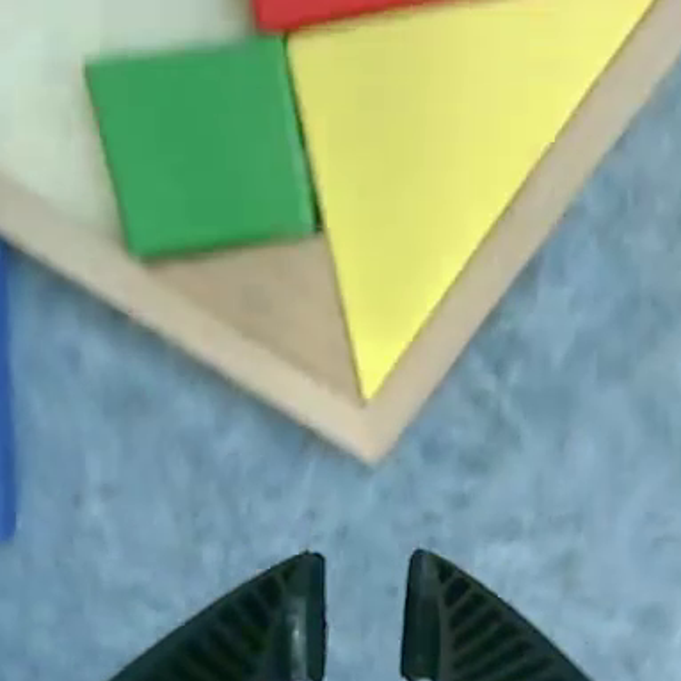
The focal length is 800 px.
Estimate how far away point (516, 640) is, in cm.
10.2
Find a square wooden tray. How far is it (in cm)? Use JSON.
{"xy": [255, 312], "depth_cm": 15.5}
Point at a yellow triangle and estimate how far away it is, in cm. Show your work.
Location: (432, 105)
Opposite edges: (288, 41), (509, 199)
Span in pixels = sqrt((509 - 288)^2 + (199 - 41)^2) = 272 px
Real span: about 4.8 cm
Distance = focal length * real span / span in pixels = 800 * 4.8 / 272 = 14.1 cm
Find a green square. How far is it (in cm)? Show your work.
Location: (200, 128)
Opposite edges: (107, 161), (299, 134)
Span in pixels = sqrt((299 - 107)^2 + (161 - 134)^2) = 194 px
Real span: about 3.5 cm
Distance = focal length * real span / span in pixels = 800 * 3.5 / 194 = 14.4 cm
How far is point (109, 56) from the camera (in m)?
0.15
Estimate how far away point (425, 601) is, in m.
0.11
